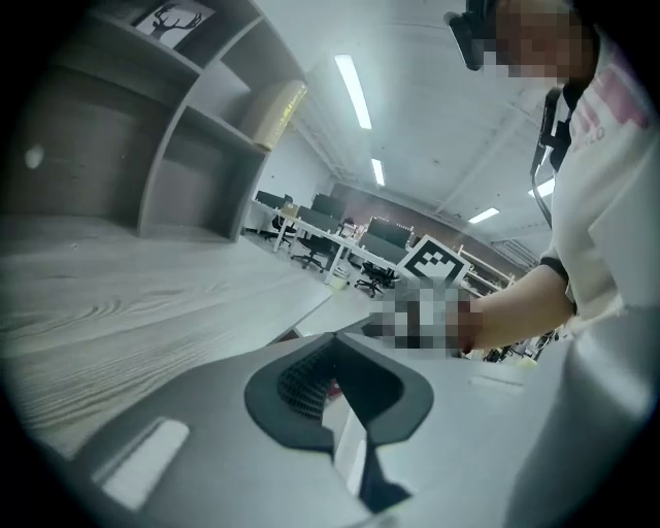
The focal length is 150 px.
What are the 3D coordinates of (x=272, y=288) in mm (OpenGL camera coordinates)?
(-112, -59, -283)

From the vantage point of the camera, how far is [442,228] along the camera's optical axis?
393.9cm

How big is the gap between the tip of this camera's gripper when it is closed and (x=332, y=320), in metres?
1.607

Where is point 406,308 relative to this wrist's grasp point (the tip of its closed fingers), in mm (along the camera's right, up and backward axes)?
(72, -2, -43)

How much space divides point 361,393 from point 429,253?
0.499 feet

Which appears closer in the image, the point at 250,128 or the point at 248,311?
the point at 248,311

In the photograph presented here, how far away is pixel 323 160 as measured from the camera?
4.028 m

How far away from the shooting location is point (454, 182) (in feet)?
8.211

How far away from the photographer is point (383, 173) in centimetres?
343.0

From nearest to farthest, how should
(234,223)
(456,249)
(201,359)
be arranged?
1. (201,359)
2. (234,223)
3. (456,249)

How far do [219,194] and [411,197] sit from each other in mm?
4895

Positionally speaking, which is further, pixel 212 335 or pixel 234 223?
pixel 234 223

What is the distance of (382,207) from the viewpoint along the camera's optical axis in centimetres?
455.7

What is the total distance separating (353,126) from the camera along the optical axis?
2.402 meters

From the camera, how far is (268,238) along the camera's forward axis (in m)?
3.721

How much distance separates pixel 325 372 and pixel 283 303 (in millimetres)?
180

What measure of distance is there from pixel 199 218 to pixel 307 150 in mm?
4383

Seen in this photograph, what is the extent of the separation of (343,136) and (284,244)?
2.830 meters

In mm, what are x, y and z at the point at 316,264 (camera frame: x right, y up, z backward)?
(-310, -144, -3068)

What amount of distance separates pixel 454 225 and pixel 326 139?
416.8 centimetres

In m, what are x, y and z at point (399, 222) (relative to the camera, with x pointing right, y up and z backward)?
(2.021, 1.045, -4.379)

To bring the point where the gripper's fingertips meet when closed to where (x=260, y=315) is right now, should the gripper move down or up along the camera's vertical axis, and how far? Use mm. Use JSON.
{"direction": "down", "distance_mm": 28}

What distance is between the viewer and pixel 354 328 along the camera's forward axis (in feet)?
0.540

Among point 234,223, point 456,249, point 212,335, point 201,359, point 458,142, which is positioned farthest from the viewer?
point 456,249

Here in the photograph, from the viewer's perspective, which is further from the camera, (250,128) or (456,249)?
(456,249)

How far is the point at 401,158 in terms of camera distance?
2730 mm

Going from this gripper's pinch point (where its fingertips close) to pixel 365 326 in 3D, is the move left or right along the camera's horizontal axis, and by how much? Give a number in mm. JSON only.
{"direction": "right", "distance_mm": 29}
